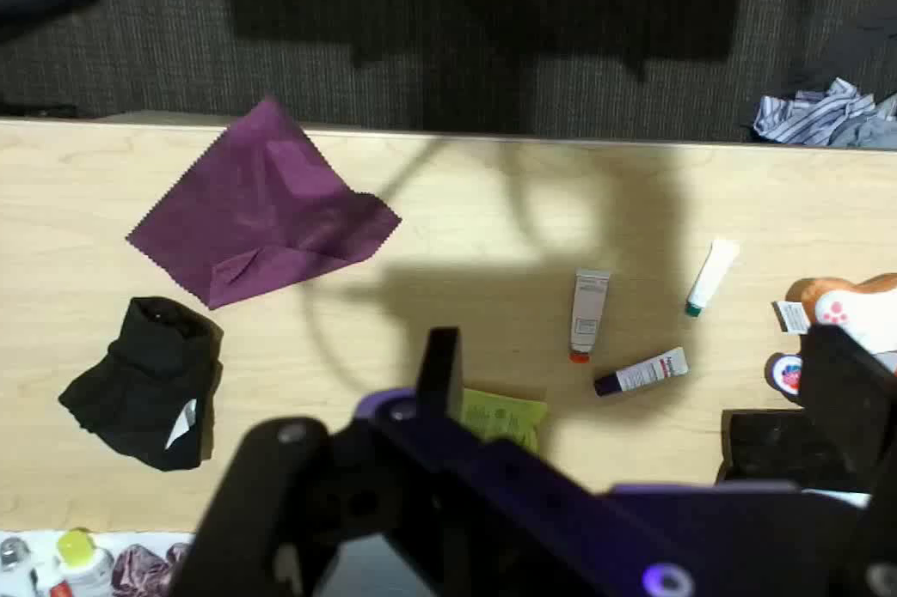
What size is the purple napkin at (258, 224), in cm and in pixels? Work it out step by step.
Real size ≈ 12.5 cm
Edge pixels: (193, 163), (314, 277)
Size in pixels = √((314 - 193)² + (277 - 163)²) = 166 px
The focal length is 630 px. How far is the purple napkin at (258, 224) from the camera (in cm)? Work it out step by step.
Depth = focal length · real size / size in pixels = 630 · 12.5 / 166 = 47.4 cm
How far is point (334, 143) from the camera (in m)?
0.49
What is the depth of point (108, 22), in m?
1.15
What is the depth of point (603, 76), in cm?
119.5
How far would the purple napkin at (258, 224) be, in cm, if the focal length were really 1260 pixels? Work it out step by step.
Depth = focal length · real size / size in pixels = 1260 · 12.5 / 166 = 94.9 cm
